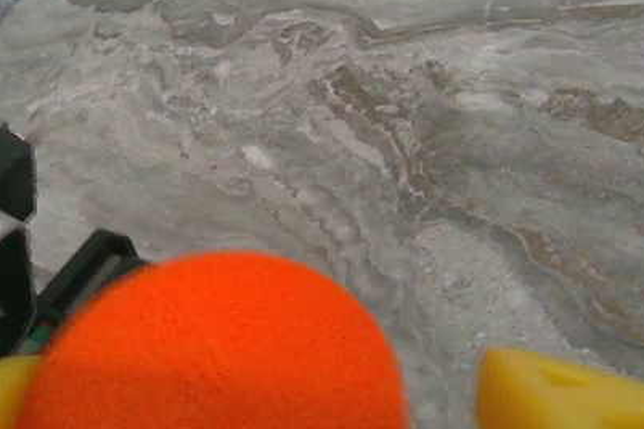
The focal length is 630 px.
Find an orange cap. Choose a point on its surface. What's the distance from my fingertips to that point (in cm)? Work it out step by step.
Where the fingertips would meet: pixel (264, 384), depth ≈ 9.3 cm
Orange cap: pixel (220, 396), depth ≈ 7.5 cm
Forward = object depth − fingertip depth = 7.5 − 9.3 = -1.8 cm
Right of the fingertips ≈ -0.5 cm
Down from the fingertips ≈ -0.5 cm
Distance = √(forward² + right² + down²) = √((-1.8)² + (-0.5)² + (-0.5)²) = 1.9 cm
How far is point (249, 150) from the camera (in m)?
0.460
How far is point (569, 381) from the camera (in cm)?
7.9
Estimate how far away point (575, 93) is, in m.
0.380
